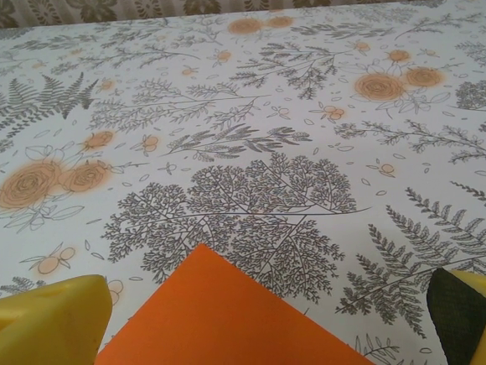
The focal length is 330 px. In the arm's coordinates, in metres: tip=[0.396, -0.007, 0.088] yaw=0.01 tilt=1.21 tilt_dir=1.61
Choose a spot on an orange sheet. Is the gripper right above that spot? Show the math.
Orange sheet: pixel (209, 316)
Going straight down, the gripper lands at: (285, 357)
Offset right in the picture: about -0.037 m
Offset up in the picture: about 0.019 m
Picture right, in the arm's axes = (cos(yaw), sin(yaw)) = (cos(0.01), sin(0.01)) = (1.000, 0.010)
Picture up, in the arm's axes = (-sin(yaw), cos(yaw)) = (-0.010, 1.000)
Move = offset right * picture right + offset up * picture up = -0.037 * (1.000, 0.010) + 0.019 * (-0.010, 1.000) = (-0.037, 0.019) m
Goal = tip + move = (0.396, -0.007) + (-0.037, 0.019) = (0.359, 0.012) m
Length of the move = sqrt((-0.037)^2 + 0.019^2) = 0.042 m
Lined up (within 0.02 m)? 0.042 >= 0.02, so no
